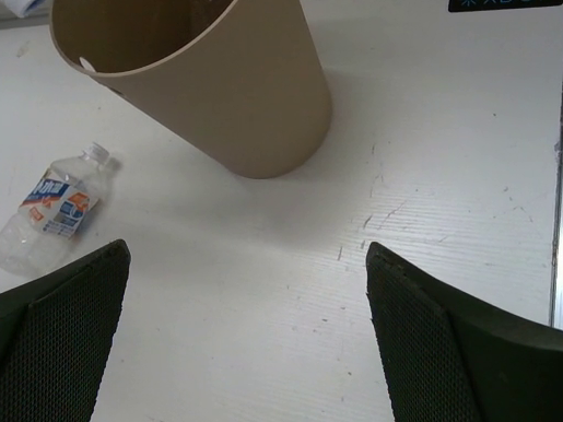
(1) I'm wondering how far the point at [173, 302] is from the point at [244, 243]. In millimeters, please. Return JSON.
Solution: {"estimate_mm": 110}
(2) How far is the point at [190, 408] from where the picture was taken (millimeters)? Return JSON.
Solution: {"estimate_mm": 455}
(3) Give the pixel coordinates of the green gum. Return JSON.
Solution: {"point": null}
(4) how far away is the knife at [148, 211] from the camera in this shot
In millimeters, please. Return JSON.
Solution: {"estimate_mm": null}
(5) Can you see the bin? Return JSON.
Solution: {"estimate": true}
